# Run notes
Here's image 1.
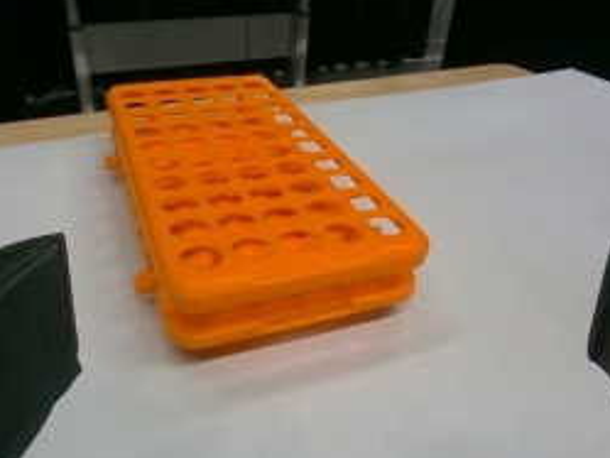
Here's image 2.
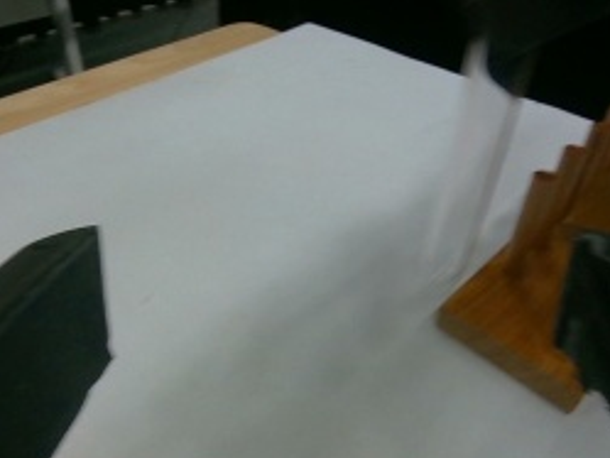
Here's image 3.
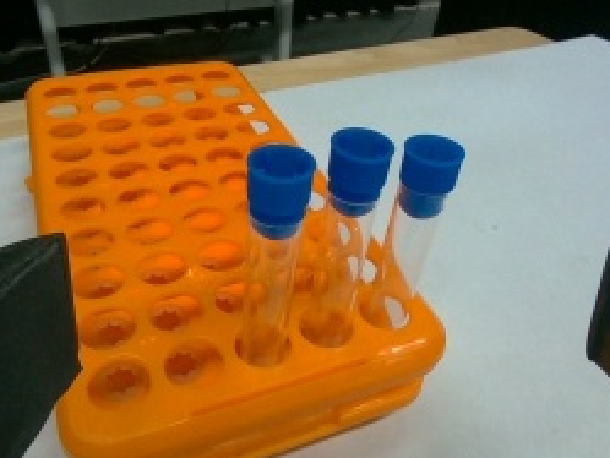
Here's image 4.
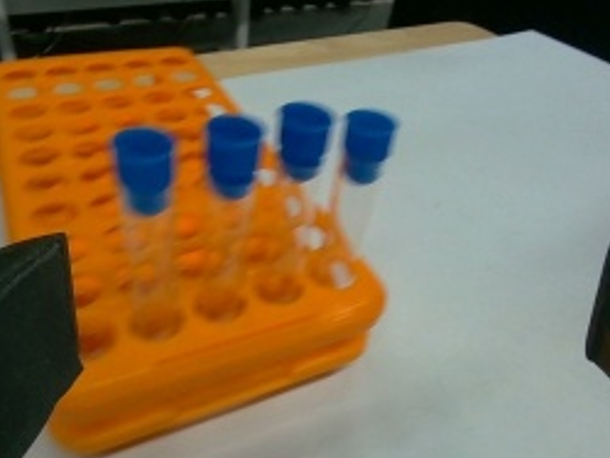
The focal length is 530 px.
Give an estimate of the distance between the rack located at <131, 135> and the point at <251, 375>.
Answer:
0.099 meters
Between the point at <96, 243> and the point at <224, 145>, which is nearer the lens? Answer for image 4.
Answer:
The point at <224, 145>
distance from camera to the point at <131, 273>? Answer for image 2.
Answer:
0.274 meters
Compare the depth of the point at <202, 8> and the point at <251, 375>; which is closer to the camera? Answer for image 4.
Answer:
The point at <251, 375>
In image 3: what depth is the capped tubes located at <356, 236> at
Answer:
0.151 meters
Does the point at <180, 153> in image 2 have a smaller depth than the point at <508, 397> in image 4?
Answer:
Nope
